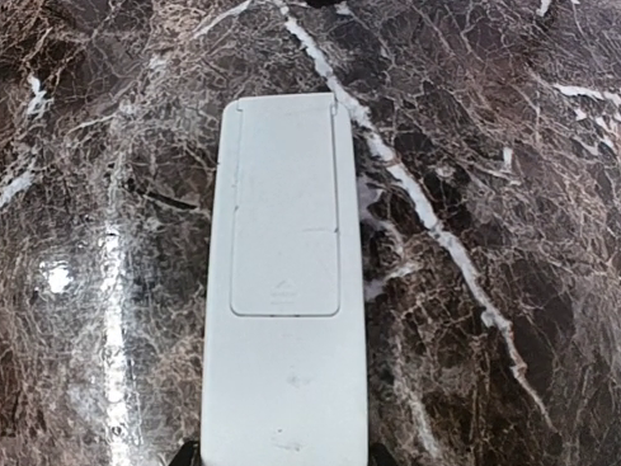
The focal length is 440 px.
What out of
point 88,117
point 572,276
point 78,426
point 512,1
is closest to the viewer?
point 78,426

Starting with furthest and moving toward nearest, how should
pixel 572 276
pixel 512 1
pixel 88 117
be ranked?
pixel 512 1, pixel 88 117, pixel 572 276

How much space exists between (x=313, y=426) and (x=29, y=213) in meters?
0.116

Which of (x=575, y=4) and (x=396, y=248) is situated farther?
(x=575, y=4)

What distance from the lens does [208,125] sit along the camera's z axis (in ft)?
0.469

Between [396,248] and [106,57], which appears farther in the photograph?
[106,57]

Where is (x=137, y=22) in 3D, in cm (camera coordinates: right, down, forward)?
(-7.7, -9.6, 17.0)

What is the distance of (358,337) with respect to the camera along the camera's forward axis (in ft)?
0.298

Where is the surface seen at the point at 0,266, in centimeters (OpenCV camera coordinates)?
(-10.3, 1.1, 11.9)

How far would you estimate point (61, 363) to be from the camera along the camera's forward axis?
0.349 feet

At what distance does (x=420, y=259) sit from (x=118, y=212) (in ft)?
0.306

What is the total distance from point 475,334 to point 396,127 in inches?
2.85

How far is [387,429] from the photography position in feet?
0.335

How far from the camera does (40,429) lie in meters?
0.098

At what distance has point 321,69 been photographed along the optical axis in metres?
0.155

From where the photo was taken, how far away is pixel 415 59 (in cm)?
15.9

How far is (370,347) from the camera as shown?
112mm

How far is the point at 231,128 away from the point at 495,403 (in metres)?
0.102

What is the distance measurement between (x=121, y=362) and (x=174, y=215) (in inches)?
1.84

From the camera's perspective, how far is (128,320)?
11.3 cm

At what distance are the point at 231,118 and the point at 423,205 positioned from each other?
2.45 inches

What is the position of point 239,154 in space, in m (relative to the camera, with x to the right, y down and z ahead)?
(-0.018, -0.020, 0.108)

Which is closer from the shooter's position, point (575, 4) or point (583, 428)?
point (583, 428)
